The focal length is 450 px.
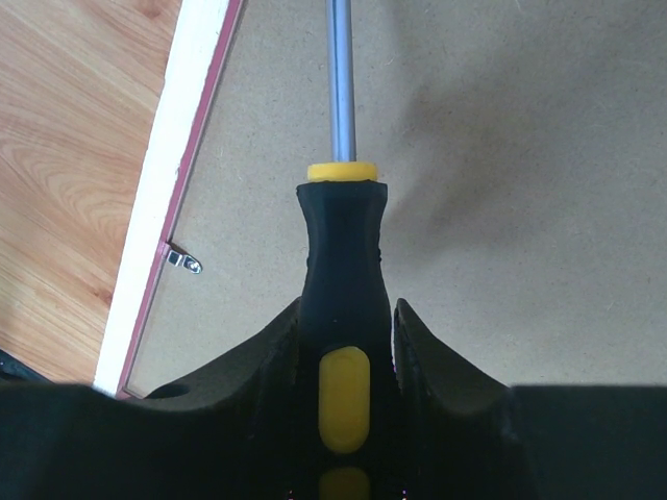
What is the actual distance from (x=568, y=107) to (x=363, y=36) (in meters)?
0.06

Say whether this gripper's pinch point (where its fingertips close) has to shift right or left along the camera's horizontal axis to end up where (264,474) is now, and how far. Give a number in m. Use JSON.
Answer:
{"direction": "left", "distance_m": 0.018}

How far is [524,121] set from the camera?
0.427 ft

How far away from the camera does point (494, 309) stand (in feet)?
0.55

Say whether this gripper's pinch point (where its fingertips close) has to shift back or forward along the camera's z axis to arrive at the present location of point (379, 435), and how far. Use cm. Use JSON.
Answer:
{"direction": "back", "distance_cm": 4.9}

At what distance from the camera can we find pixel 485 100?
13.1 centimetres

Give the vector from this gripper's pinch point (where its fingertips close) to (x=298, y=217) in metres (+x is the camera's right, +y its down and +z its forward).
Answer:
(-0.020, -0.031, 0.027)

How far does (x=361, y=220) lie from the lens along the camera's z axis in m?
0.12

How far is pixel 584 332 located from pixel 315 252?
4.32 inches

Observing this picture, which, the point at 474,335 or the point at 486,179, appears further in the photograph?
the point at 474,335

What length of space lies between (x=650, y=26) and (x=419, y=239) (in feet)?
0.30

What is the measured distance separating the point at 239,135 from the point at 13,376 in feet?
0.91

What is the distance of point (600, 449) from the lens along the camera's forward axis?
30mm

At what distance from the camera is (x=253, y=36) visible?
149mm

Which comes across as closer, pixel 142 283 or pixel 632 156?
pixel 632 156

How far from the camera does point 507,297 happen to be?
16.2 centimetres

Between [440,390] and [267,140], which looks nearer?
[440,390]

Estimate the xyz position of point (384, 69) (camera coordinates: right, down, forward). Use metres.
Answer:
(0.016, -0.056, 0.138)

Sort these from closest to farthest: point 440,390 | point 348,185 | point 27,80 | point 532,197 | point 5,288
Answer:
point 440,390
point 348,185
point 532,197
point 27,80
point 5,288

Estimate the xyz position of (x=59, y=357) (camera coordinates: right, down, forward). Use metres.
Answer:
(-0.177, 0.070, 0.305)

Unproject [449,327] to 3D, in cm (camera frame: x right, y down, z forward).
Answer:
(4.7, 3.1, 17.8)

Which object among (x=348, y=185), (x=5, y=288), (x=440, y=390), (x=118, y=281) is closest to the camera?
(x=440, y=390)

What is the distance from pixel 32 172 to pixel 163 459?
0.740ft

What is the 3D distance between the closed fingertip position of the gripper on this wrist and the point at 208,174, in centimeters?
8.0

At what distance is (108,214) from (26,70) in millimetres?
67

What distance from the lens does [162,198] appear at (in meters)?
0.19

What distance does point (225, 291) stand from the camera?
0.688ft
